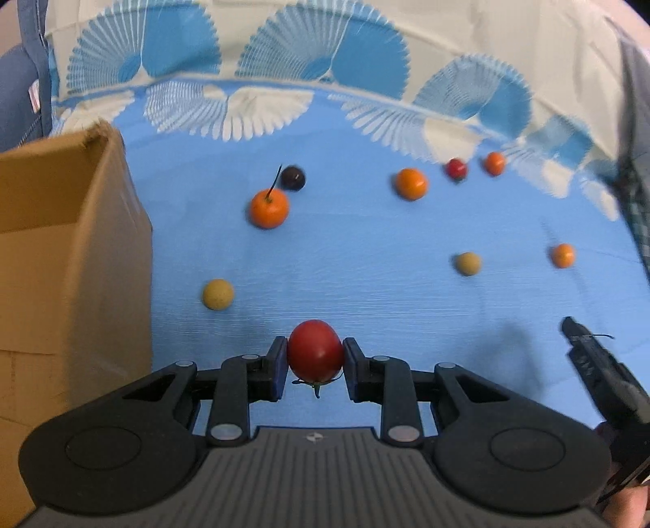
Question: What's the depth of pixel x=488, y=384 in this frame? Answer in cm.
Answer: roughly 7.8 cm

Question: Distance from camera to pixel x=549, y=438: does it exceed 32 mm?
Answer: yes

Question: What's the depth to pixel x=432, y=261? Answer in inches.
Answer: roughly 12.3 in

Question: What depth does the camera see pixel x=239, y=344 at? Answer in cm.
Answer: roughly 24.0 cm

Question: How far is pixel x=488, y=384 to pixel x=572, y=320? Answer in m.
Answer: roughly 0.254 m

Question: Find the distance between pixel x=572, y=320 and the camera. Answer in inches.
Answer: roughly 8.8 in

